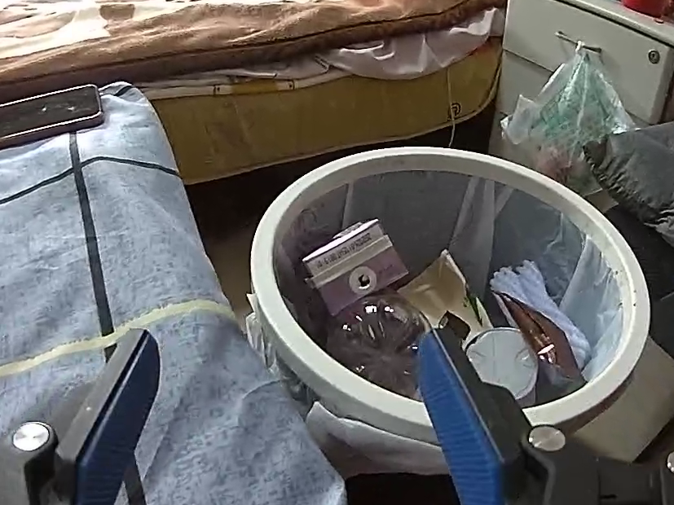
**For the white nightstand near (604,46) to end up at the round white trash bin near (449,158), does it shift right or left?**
left

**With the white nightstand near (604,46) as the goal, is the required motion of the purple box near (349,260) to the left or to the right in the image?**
right

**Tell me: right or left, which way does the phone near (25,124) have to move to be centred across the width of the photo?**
right

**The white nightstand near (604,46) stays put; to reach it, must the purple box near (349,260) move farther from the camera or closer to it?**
farther

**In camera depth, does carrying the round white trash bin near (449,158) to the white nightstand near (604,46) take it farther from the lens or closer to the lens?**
farther

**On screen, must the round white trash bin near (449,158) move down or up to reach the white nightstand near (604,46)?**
up

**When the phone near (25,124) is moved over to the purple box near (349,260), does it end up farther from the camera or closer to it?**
closer

